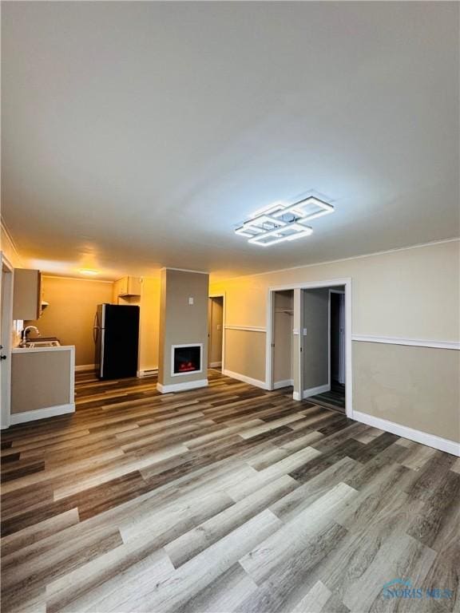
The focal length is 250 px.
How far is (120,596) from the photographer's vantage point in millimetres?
1362

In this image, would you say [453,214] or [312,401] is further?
[312,401]

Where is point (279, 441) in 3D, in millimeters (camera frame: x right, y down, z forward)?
(603, 1636, 3057)

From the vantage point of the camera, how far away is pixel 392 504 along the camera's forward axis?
6.88ft

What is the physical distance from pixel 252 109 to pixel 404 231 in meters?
2.40

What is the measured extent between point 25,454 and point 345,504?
3.19 metres

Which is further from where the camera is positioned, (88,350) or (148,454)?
(88,350)

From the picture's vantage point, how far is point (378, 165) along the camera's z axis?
157 cm

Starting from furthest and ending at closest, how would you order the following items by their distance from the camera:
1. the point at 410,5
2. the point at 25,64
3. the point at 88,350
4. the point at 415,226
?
the point at 88,350 > the point at 415,226 > the point at 25,64 > the point at 410,5

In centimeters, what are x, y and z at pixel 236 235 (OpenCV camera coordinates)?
(8, -83, 293)

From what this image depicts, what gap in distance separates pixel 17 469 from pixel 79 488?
0.80 m

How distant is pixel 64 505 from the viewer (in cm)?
201

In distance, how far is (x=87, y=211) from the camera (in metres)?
2.39

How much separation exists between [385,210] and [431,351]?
2.00m

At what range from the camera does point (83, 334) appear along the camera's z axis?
696 cm

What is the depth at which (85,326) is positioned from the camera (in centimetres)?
700

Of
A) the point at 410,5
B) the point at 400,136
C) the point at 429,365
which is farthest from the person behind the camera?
the point at 429,365

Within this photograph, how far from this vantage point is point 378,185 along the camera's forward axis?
180 centimetres

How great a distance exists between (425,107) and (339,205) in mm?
996

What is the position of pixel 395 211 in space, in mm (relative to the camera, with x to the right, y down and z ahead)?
(1464, -836, 2234)

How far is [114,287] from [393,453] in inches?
286

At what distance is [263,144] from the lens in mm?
1385

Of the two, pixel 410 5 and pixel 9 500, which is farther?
pixel 9 500
